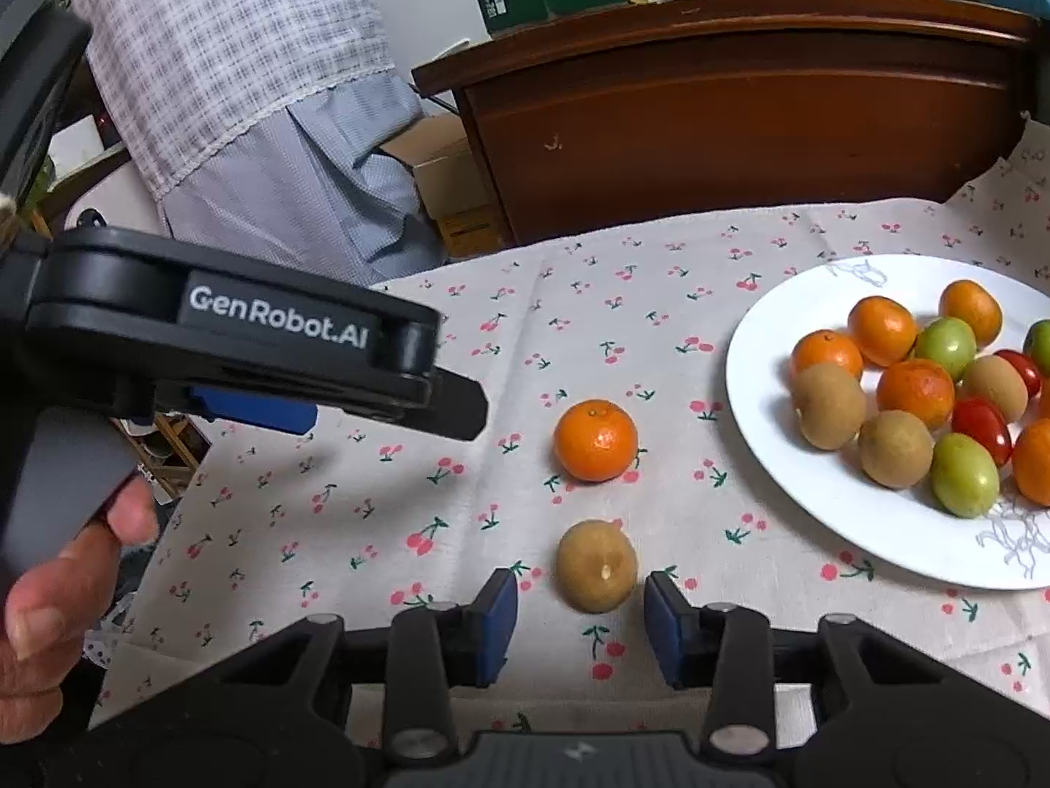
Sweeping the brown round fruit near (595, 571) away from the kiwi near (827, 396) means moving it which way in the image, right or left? left
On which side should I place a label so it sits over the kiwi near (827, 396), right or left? right
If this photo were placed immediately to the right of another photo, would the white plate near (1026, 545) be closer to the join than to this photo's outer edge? no
